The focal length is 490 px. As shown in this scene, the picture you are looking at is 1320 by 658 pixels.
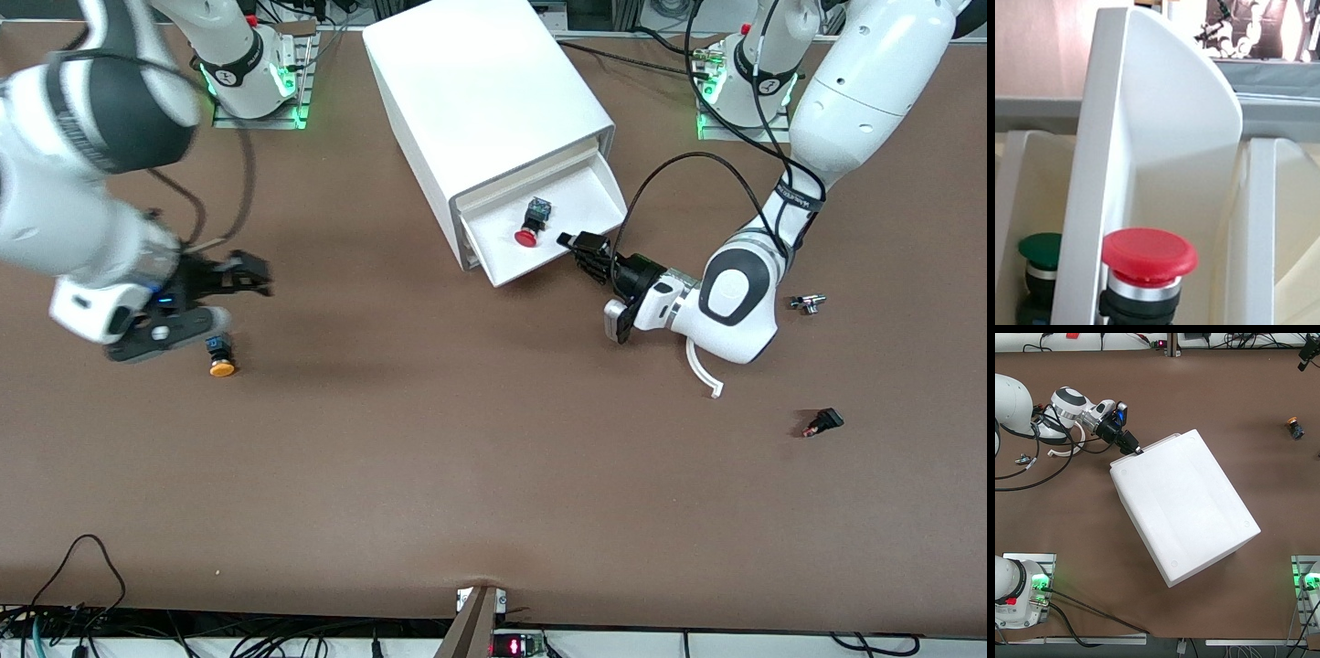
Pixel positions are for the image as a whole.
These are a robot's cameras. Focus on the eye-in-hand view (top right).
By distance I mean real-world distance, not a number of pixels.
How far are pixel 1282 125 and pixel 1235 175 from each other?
0.036 metres

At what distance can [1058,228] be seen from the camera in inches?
12.91

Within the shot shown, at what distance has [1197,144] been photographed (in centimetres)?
25.2

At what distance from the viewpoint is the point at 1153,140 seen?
0.247m

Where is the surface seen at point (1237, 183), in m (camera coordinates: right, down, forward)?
(0.042, 0.012, 0.266)

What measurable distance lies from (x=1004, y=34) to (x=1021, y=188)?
0.815 ft

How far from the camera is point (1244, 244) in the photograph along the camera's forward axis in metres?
0.238

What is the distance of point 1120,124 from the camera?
21.7 centimetres

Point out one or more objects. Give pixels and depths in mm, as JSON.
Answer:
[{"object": "green button", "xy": [1040, 250], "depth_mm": 273}, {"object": "red button", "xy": [1148, 258], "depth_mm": 167}]

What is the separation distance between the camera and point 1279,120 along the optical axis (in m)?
0.256

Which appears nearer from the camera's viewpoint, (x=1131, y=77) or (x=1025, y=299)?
(x=1131, y=77)

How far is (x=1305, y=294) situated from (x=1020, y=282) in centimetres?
20.9

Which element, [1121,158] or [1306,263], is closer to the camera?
[1121,158]

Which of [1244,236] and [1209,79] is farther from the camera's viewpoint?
[1244,236]

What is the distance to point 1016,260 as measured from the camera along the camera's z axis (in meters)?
0.266

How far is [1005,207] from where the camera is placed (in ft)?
0.810

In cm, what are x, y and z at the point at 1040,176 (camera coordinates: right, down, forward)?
(-7.1, 0.9, 28.8)

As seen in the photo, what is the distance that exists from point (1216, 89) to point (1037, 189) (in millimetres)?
128
